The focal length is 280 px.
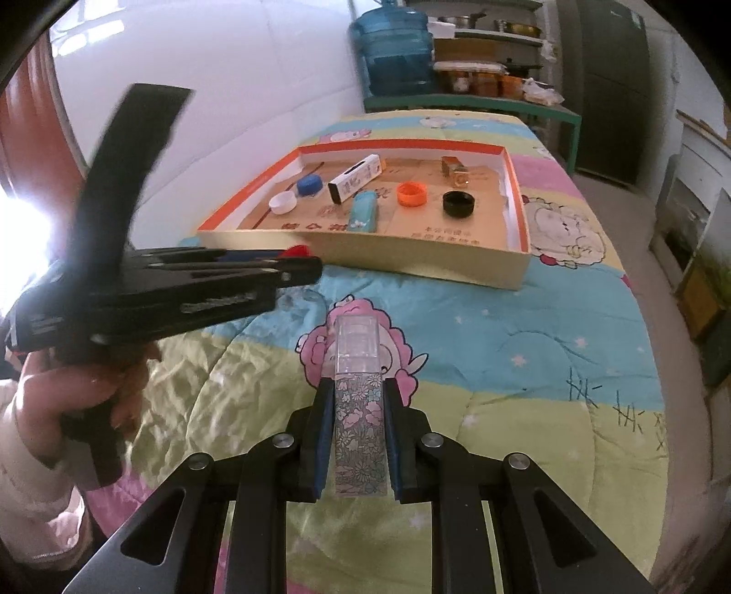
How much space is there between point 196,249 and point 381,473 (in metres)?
0.17

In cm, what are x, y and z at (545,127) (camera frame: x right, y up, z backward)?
(127.8, 128.2, -131.5)

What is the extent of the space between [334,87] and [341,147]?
49.9 centimetres

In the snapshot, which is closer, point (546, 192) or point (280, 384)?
point (280, 384)

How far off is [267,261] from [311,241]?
6.4cm

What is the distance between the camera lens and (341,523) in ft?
0.34

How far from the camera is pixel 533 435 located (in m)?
0.11

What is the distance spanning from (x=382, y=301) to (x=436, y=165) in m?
0.23

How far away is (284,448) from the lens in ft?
0.23

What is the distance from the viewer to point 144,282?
0.254ft

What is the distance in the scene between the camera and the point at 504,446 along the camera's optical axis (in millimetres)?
114

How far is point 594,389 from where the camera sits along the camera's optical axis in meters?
0.12

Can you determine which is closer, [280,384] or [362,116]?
[280,384]

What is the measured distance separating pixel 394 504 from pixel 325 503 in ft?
0.11

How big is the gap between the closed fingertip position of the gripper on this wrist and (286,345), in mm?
70

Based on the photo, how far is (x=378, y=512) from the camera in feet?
0.34

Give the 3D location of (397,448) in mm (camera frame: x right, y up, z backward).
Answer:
(11, -39, -74)

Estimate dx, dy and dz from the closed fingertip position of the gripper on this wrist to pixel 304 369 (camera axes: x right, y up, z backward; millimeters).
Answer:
(-34, 3, -33)

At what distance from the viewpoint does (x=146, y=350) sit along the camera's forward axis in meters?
0.11

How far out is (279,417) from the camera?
144 mm

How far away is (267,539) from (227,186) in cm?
46.5

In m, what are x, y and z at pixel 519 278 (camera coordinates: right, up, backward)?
(0.103, 0.022, -0.162)

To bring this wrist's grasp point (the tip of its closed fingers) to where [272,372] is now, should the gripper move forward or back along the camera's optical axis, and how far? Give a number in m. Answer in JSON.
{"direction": "forward", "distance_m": 0.035}

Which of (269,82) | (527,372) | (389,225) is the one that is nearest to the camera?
(527,372)

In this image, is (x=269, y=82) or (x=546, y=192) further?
(x=269, y=82)

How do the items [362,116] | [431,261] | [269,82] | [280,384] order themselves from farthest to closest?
1. [362,116]
2. [269,82]
3. [431,261]
4. [280,384]

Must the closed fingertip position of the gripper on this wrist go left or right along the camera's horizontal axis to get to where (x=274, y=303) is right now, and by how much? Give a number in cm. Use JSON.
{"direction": "left", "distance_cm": 3.9}
